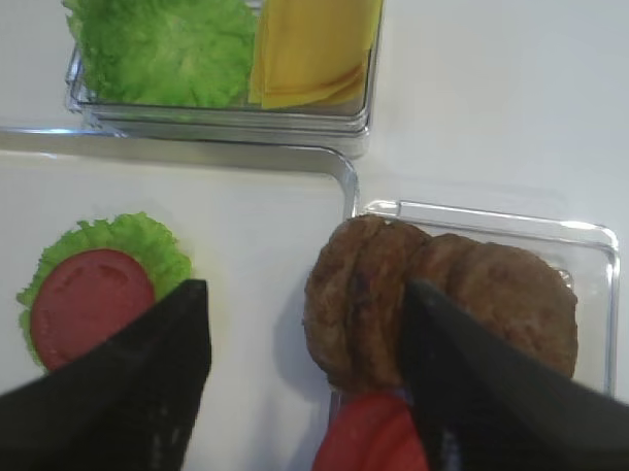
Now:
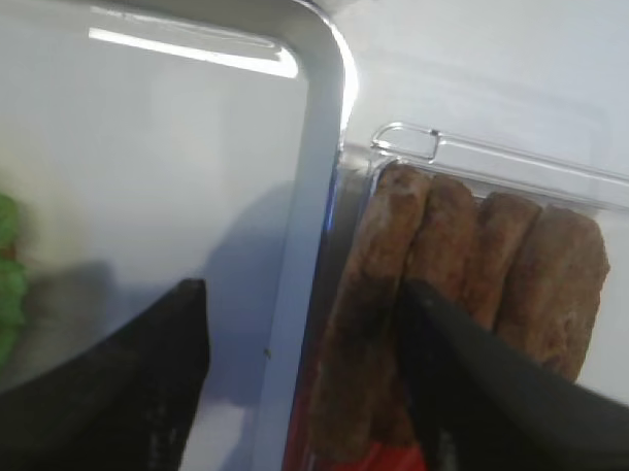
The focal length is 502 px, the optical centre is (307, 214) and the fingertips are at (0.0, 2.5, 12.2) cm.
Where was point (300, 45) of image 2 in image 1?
[336, 175]
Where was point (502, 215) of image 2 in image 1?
[439, 243]
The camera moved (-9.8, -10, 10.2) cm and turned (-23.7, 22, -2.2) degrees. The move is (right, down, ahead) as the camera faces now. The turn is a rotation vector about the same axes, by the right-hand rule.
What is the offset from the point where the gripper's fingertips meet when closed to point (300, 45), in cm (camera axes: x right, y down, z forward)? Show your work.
In image 1: (336, 175)
Lens distortion: small
With the camera's turn undone = (336, 175) rotated by (23.7, -22, 2.2) degrees = (131, -70)
Disparity in x = 131 - 300 = -169 px
Pixels from centre = 131 - 307 = -176 px
Depth = (focal length · move right - pixels from centre · move ahead) / disparity = (502 · (-9.8) - (-176) · 10.2) / (-169) = (-4919.6 - (-1795.2)) / (-169) = -3124.4 / (-169) = 18.5 cm
Right of the camera = (x - centre x) · depth / focal length = (300 - 307) · 18.5 / 502 = -0.3 cm
Down from the camera = (y - centre y) · depth / focal length = (45 - 214) · 18.5 / 502 = -6.2 cm
Offset = (right, down, depth) - fingertips = (-0.3, -6.2, 18.5) - (0.0, 2.5, 12.2) = (-0.3, -8.7, 6.3) cm
If I closed now, would that point be between the fingertips? no
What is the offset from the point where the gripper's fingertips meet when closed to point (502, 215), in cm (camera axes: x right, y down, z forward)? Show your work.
In image 1: (439, 243)
Lens distortion: small
With the camera's turn undone = (439, 243) rotated by (23.7, -22, 2.2) degrees = (245, 28)
Disparity in x = 245 - 502 = -257 px
Pixels from centre = 245 - 307 = -62 px
Depth = (focal length · move right - pixels from centre · move ahead) / disparity = (502 · (-9.8) - (-62) · 10.2) / (-257) = (-4919.6 - (-632.4)) / (-257) = -4287.2 / (-257) = 16.7 cm
Right of the camera = (x - centre x) · depth / focal length = (502 - 307) · 16.7 / 502 = 6.5 cm
Down from the camera = (y - centre y) · depth / focal length = (215 - 214) · 16.7 / 502 = 0.0 cm
Offset = (right, down, depth) - fingertips = (6.5, 0.0, 16.7) - (0.0, 2.5, 12.2) = (6.5, -2.5, 4.5) cm
If I closed now, would that point be between the fingertips? no
